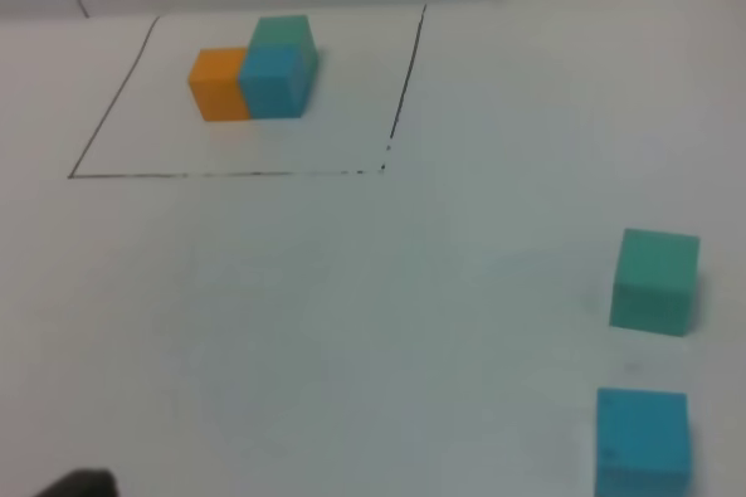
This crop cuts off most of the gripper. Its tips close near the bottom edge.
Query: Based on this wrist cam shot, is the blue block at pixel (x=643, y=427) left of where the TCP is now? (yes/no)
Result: no
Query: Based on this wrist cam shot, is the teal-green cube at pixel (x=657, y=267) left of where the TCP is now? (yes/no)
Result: no
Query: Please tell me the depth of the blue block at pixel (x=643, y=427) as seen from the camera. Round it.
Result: 34 cm
